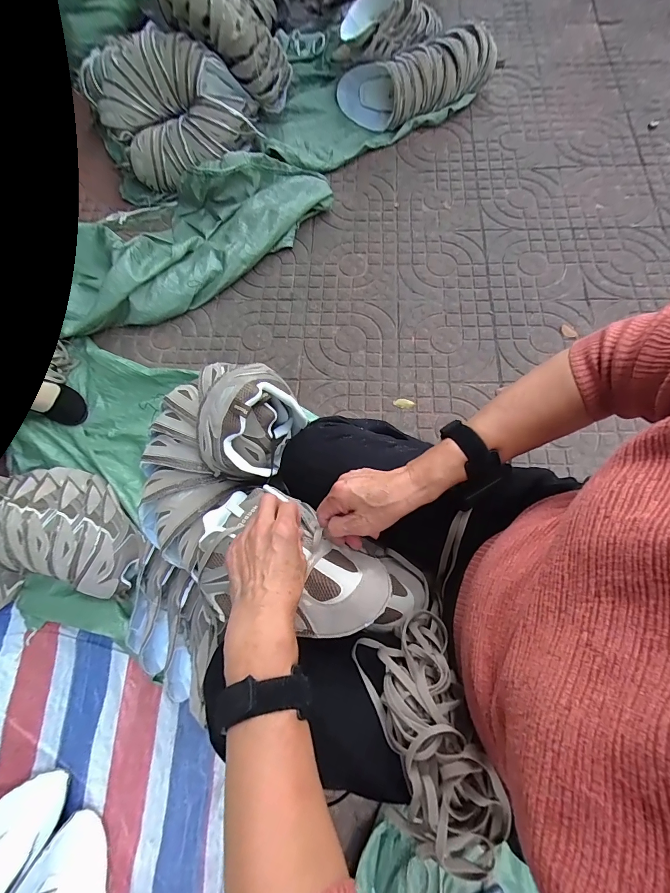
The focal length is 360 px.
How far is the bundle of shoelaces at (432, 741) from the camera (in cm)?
35.9
